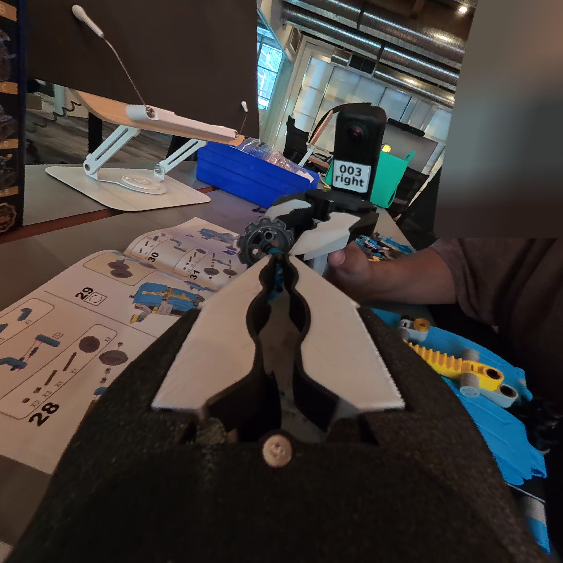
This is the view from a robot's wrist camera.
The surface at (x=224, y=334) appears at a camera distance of 3.3 in.
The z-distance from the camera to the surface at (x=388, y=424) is 2.4 in.
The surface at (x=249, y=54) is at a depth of 19.8 in.
